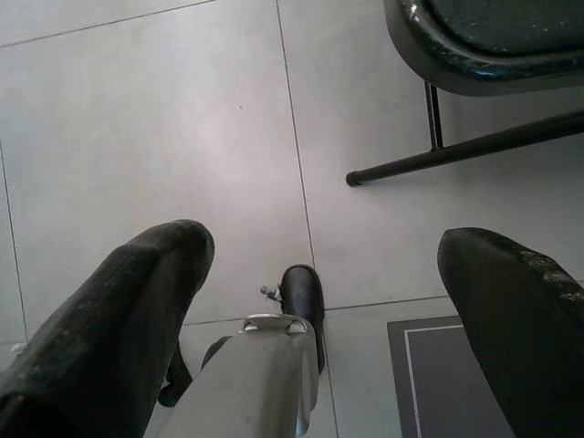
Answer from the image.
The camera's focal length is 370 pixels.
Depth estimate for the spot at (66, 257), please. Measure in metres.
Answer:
The depth is 0.691 m.
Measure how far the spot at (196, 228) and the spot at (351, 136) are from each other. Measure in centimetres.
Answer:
That's roughly 55.8 cm.
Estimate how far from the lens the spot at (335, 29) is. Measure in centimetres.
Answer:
About 62.0 cm.
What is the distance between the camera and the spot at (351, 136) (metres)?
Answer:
Roughly 0.625 m from the viewpoint.
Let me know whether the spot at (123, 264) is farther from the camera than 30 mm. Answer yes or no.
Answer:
yes
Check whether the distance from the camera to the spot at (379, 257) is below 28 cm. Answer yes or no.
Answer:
no
